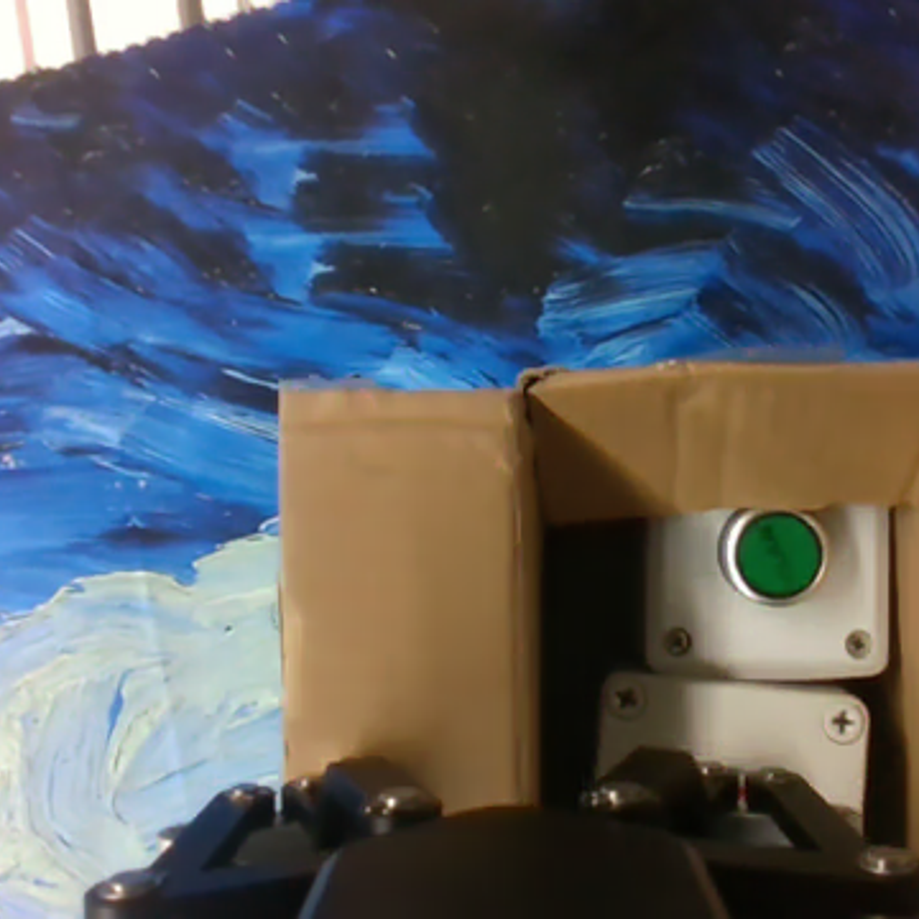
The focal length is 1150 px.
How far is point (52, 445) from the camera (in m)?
0.407
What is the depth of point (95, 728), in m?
0.402
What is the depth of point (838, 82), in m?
0.412
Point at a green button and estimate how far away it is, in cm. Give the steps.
Location: (782, 547)
Endpoints: (733, 556), (823, 556)
Size in pixels = 823 - 733 = 90 px
Real size ≈ 2.5 cm
Distance from the camera = focal length · real size / size in pixels = 1150 · 2.5 / 90 = 31.9 cm
